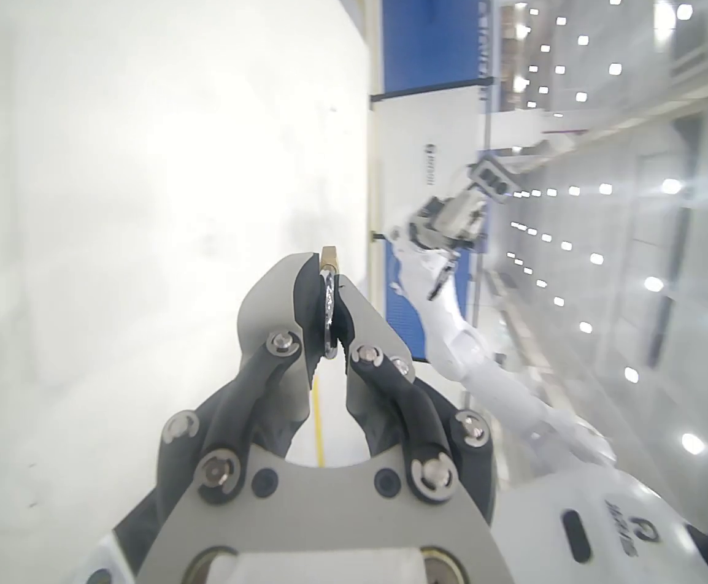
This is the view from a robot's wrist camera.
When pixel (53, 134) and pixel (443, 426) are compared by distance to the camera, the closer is pixel (443, 426).
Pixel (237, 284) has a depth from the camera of 315 mm.
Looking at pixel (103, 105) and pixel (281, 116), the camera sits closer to pixel (103, 105).
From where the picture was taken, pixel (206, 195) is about 259 mm away.
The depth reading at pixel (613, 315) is 4677 mm.
